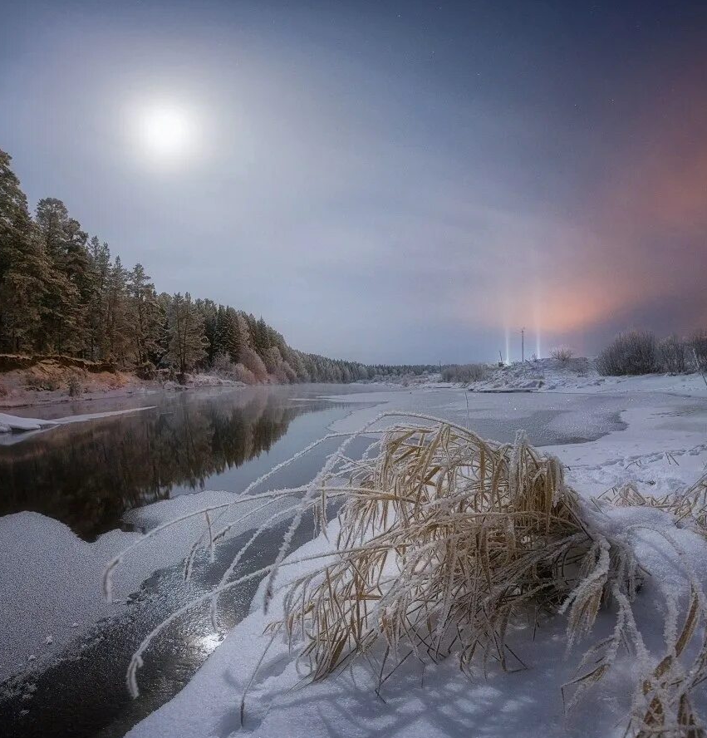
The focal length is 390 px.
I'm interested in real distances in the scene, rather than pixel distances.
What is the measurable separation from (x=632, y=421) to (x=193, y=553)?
29.5ft

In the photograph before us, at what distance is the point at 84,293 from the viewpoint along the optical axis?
29846mm

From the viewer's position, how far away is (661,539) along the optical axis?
50.0 inches

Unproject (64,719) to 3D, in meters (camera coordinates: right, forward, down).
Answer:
(-1.13, 1.59, 1.36)

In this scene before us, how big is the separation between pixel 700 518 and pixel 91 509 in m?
4.93

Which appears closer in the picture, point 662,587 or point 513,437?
point 662,587

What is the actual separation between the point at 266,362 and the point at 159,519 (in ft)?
175

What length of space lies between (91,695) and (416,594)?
4.88ft

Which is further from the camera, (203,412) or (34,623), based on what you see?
(203,412)

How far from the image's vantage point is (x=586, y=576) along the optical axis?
1.20m

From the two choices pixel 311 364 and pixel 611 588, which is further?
pixel 311 364

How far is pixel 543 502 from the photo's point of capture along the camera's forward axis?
4.32 feet

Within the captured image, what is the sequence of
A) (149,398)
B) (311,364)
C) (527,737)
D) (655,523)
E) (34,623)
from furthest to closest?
(311,364) > (149,398) > (34,623) > (655,523) > (527,737)

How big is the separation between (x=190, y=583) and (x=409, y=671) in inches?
77.2

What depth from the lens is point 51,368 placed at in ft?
67.0

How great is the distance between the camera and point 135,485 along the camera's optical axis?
5069mm

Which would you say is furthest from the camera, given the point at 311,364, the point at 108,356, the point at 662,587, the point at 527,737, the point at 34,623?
the point at 311,364

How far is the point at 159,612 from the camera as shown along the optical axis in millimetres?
2304

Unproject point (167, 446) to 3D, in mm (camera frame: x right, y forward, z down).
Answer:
(-3586, 7730, 1498)

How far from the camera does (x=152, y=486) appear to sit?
506 centimetres

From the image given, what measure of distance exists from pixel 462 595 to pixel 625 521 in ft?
2.09

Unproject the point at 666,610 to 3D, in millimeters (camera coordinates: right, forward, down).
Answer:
(867, 1088, 668)

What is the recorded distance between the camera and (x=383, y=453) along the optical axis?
1509 millimetres
